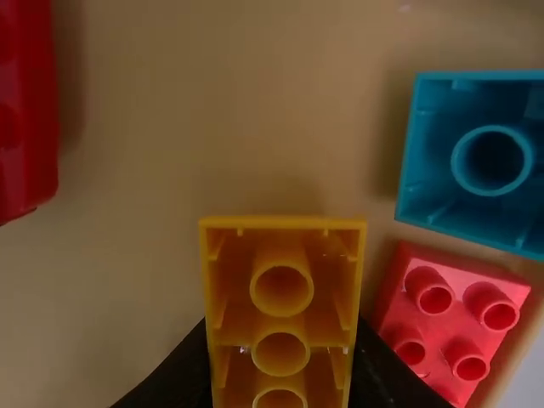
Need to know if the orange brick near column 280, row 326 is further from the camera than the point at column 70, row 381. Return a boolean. False
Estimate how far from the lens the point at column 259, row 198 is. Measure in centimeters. Approximately 8.5 cm.
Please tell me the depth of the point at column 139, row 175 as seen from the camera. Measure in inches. Approximately 3.3 in.
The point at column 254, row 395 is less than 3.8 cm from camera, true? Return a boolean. False
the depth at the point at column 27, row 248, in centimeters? Approximately 9.1 cm.
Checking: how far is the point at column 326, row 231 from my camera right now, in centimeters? Approximately 6.8 cm.
